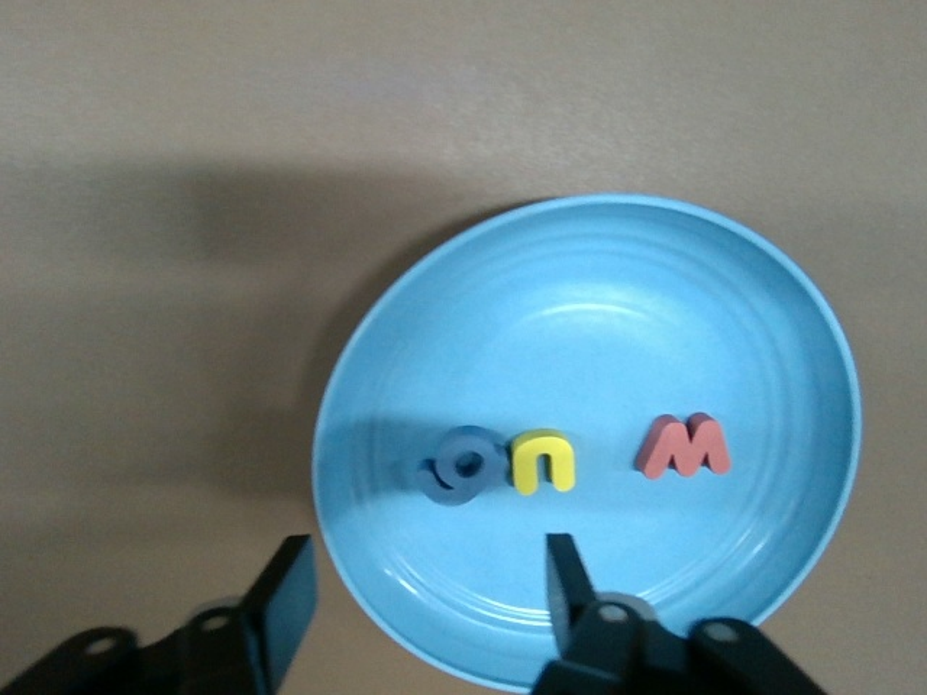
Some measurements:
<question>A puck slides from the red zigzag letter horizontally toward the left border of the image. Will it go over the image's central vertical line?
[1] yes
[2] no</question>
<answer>[1]</answer>
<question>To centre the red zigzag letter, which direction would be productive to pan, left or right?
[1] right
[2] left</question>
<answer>[1]</answer>
